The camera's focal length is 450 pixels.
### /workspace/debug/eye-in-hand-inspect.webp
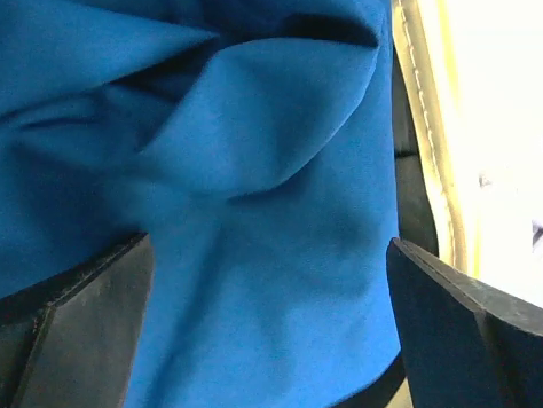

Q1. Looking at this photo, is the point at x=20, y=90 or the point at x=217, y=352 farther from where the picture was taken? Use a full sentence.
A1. Of the point at x=20, y=90 and the point at x=217, y=352, the one farther from the camera is the point at x=217, y=352.

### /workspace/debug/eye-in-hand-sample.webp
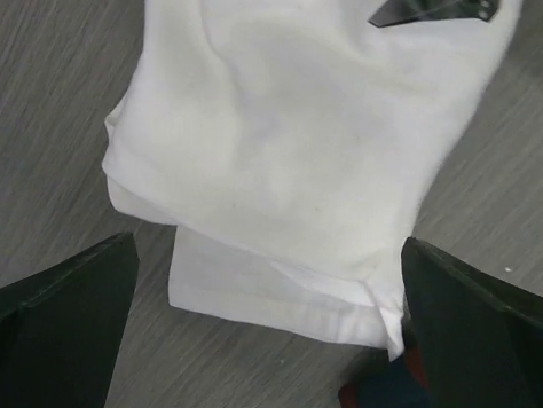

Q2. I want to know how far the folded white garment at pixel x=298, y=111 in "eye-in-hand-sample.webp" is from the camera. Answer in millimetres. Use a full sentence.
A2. Along the camera's viewing axis, the folded white garment at pixel x=298, y=111 in "eye-in-hand-sample.webp" is 230 millimeters out.

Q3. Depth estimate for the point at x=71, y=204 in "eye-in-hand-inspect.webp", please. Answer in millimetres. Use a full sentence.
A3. The camera's distance to the point at x=71, y=204 in "eye-in-hand-inspect.webp" comes out to 126 millimeters.

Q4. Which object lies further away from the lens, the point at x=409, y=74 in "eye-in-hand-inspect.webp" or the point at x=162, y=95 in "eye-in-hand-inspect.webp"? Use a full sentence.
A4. Depth comparison of the point at x=409, y=74 in "eye-in-hand-inspect.webp" and the point at x=162, y=95 in "eye-in-hand-inspect.webp": the farther is the point at x=409, y=74 in "eye-in-hand-inspect.webp".

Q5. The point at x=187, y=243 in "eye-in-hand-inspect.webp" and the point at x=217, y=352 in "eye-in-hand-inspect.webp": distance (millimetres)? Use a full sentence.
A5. A string stretched from the point at x=187, y=243 in "eye-in-hand-inspect.webp" to the point at x=217, y=352 in "eye-in-hand-inspect.webp" would measure 41 millimeters.

